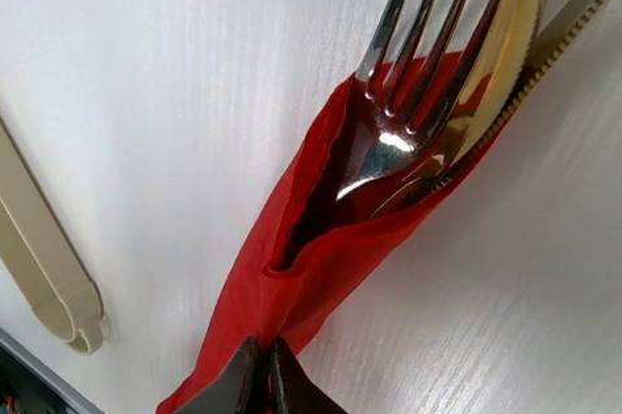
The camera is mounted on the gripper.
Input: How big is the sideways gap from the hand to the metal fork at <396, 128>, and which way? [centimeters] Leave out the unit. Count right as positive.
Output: 3.1
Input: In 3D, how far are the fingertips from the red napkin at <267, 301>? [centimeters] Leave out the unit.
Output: 2.1
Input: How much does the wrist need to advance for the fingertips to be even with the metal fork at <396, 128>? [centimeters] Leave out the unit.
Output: 2.0
